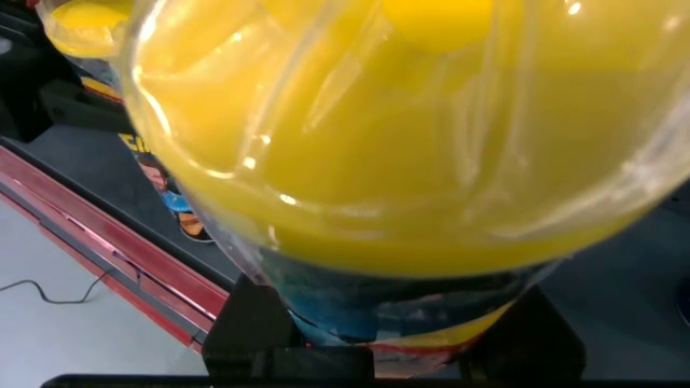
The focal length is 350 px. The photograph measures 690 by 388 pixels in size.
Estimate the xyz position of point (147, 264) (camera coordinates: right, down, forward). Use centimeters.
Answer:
(-20.4, 7.4, 36.9)

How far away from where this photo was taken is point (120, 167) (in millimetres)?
423

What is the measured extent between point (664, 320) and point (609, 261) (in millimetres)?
58

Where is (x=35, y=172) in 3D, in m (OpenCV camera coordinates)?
(-0.376, -0.025, 0.432)

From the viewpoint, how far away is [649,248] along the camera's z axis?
1.106ft

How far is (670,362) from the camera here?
27.2cm

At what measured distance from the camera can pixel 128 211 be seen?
1.242 feet

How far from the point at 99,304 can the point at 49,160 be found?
40.7 centimetres

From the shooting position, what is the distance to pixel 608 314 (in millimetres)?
296

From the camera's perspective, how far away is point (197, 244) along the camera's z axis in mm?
349

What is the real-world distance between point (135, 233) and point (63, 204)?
0.137 m

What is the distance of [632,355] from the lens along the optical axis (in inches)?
10.84

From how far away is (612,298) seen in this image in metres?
0.306

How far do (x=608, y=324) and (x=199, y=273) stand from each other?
1.168 ft

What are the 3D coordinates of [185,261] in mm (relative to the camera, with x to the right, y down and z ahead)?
(-150, 65, 339)

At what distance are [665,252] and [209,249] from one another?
1.426 ft

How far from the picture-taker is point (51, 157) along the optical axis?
17.18 inches

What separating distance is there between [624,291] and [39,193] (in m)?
0.651
